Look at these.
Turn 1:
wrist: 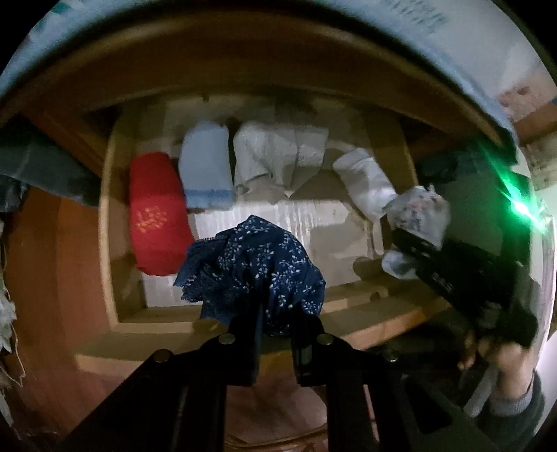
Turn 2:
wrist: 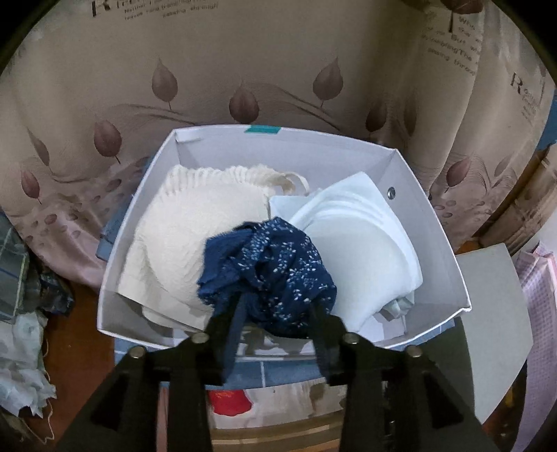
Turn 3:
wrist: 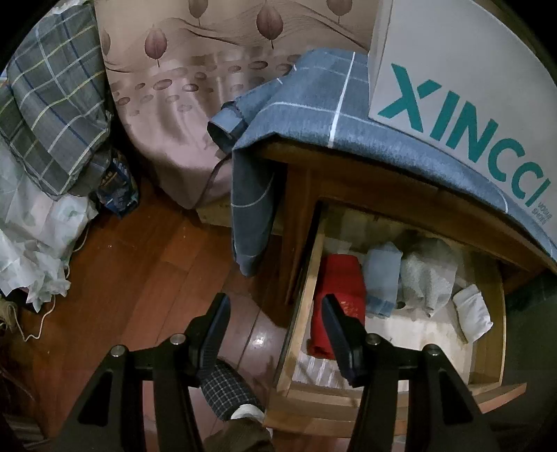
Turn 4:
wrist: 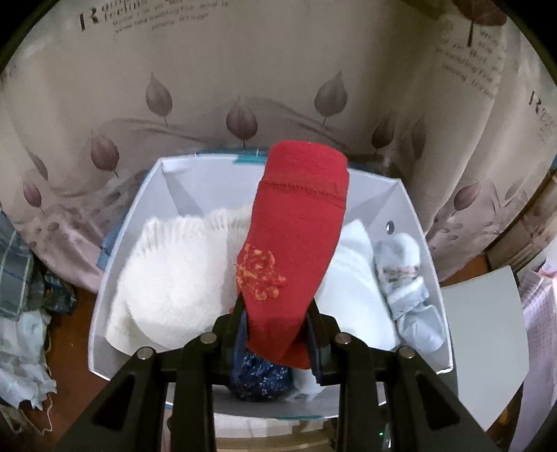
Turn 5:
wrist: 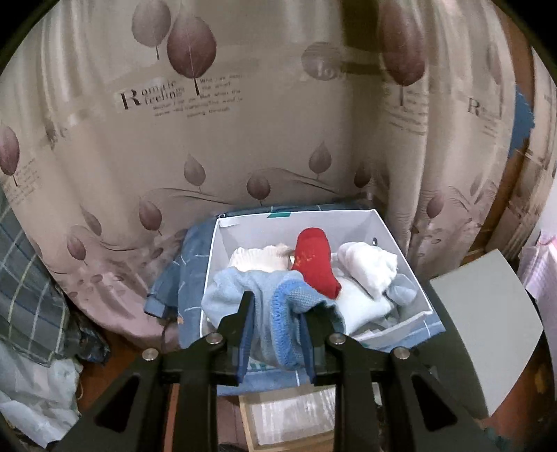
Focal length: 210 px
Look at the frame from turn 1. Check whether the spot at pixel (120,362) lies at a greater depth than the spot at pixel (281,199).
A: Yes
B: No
B
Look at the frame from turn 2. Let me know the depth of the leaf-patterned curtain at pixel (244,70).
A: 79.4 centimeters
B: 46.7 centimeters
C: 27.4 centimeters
C
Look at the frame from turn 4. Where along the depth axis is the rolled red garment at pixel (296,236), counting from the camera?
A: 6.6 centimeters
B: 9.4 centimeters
B
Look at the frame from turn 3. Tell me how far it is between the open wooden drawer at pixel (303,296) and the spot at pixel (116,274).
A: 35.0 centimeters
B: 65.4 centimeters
B
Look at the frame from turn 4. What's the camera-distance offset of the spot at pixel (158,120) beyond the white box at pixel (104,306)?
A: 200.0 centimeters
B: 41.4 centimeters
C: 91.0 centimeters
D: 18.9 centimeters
D
